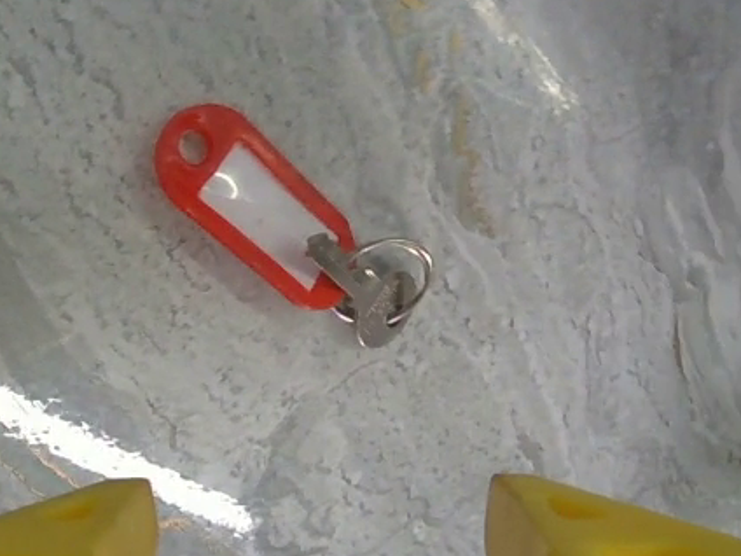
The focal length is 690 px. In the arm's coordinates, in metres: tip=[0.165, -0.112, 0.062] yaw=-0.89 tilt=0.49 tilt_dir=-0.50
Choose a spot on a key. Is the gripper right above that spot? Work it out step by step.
Key: at (373, 292)
Where the gripper would land: (203, 368)
Gap right in the image ≈ 0.036 m
Gap up in the image ≈ 0.012 m
Image right, in the arm's axes = (cos(yaw), sin(yaw)) = (cos(-0.89), sin(-0.89)) = (0.629, -0.777)
Image up, in the arm's axes = (-sin(yaw), cos(yaw)) = (0.777, 0.629)
Move = gap right · image right + gap up · image up = 0.036 · (0.629, -0.777) + 0.012 · (0.777, 0.629) = (0.032, -0.020) m
Target = tip + move = (0.165, -0.112) + (0.032, -0.020) = (0.197, -0.132) m
Length of the move = √(0.032² + (-0.020)²) = 0.038 m
Lined up (within 0.02 m)? 0.038 ≥ 0.02, so no
